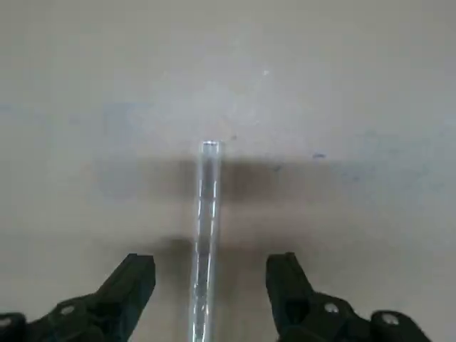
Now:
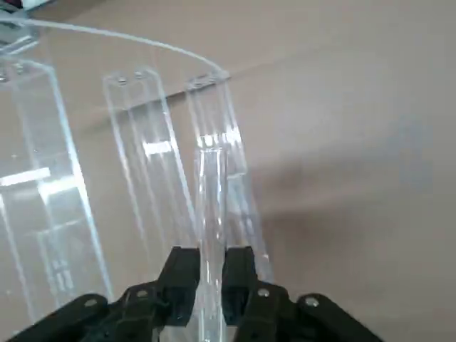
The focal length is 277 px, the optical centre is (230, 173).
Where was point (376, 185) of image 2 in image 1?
[49, 183]
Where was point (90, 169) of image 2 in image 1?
out of view
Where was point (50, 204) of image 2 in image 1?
out of view
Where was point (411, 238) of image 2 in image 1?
[80, 273]
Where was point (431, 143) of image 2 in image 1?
[135, 143]
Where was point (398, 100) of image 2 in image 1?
[107, 63]
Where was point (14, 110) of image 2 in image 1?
out of view
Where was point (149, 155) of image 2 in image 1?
out of view
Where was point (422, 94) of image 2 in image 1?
[141, 66]
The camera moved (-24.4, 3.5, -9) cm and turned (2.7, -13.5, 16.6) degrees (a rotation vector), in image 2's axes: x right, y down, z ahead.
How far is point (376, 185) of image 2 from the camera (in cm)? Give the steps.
In image 1: (49, 183)
Lens distortion: small
Without the rotation = (49, 183) rotated by (-2.7, 13.5, -16.6) degrees = (140, 231)
Shift in x = 140 − 376 = -236 px
Pixels from centre = 140 − 230 = -90 px
Depth = (focal length × move right − pixels from centre × move ahead) / shift = (277 × (-24.4) − (-90) × (-9)) / (-236) = (-6758.8 − 810) / (-236) = -7568.8 / (-236) = 32.1 cm
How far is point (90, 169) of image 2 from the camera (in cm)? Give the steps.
In image 1: out of view, so can't triangulate
Depth ≈ 40.1 cm
